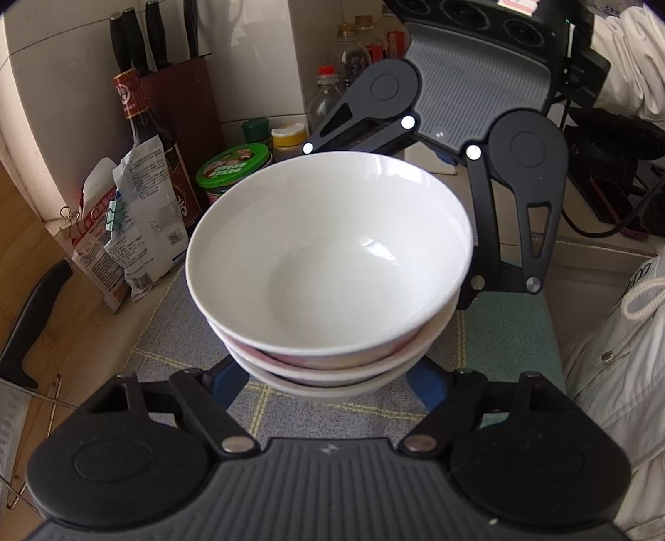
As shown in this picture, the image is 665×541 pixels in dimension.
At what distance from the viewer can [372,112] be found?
0.146 metres

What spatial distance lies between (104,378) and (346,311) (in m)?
0.280

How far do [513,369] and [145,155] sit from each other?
421 millimetres

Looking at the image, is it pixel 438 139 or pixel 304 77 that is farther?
pixel 304 77

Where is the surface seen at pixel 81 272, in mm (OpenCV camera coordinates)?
(-246, -7, 235)

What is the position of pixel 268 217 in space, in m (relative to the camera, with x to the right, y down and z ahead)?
(-0.028, -0.029, 0.141)

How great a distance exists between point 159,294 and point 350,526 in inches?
13.83

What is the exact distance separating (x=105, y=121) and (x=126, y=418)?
0.436m

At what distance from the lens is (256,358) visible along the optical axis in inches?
3.30

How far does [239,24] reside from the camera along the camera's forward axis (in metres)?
0.308

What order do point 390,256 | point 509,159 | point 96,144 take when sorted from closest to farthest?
1. point 509,159
2. point 390,256
3. point 96,144

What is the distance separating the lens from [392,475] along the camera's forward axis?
49 millimetres

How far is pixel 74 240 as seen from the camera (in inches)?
10.70

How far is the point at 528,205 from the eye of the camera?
110 mm

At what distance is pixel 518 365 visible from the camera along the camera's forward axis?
0.713 feet

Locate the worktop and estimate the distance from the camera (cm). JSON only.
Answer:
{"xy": [158, 295], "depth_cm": 32.4}

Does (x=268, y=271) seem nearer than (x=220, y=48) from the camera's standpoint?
Yes

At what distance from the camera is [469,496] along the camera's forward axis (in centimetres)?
4.2
